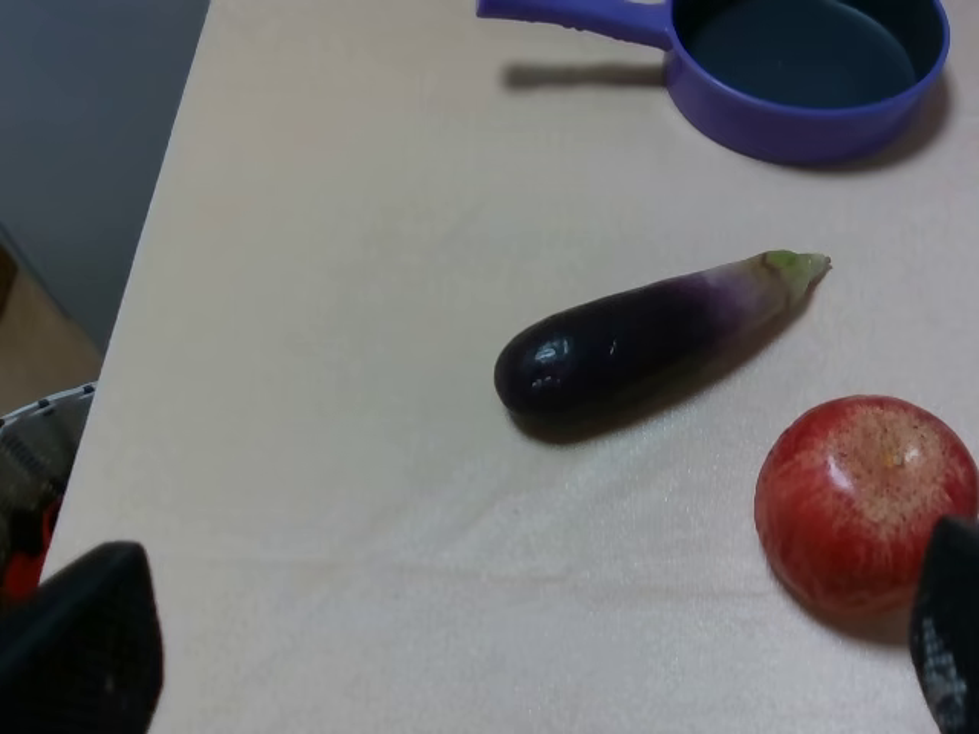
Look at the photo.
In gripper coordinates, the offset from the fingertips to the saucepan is 6.1 inches to the right, 0.9 inches up and 15.9 inches forward.
